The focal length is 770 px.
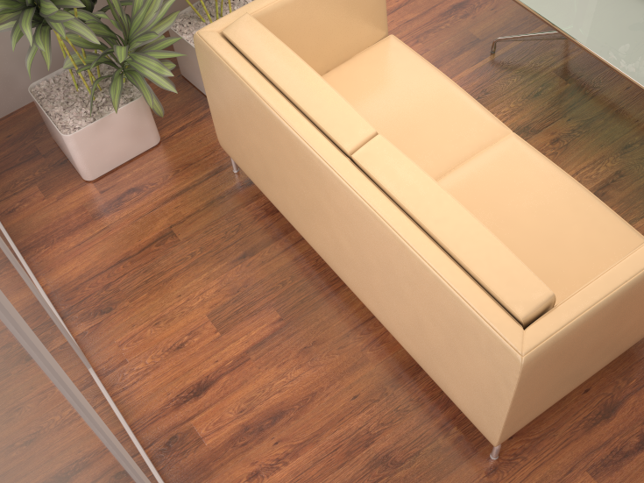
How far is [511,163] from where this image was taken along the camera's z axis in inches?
118

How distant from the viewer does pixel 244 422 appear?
2.89 m

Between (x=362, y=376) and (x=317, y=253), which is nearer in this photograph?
(x=362, y=376)

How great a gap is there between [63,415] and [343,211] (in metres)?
1.76

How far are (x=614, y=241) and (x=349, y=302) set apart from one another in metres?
1.03

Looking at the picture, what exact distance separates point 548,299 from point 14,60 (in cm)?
290

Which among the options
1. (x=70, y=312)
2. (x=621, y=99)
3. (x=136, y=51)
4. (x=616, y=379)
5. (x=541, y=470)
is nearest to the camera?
(x=541, y=470)

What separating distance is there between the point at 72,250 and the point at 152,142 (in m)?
0.67

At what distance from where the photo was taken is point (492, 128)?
3.13m

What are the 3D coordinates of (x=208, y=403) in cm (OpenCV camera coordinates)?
(-44, 63, 294)

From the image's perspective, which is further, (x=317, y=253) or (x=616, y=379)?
(x=317, y=253)

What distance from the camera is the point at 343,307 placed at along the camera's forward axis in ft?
10.4

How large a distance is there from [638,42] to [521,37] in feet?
2.72

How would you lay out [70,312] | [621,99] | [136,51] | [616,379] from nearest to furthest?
[616,379], [70,312], [136,51], [621,99]

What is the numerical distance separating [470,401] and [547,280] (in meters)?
0.51

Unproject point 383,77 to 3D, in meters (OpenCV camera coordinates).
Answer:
(0.25, -0.68, 3.32)

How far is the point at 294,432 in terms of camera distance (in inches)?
112

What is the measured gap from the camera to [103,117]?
3482 millimetres

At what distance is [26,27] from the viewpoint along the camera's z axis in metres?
2.85

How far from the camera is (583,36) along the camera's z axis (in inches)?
125

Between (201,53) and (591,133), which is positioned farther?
(591,133)

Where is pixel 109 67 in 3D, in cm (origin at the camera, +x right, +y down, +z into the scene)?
(-100, -81, 371)

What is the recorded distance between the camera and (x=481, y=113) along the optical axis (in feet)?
10.4
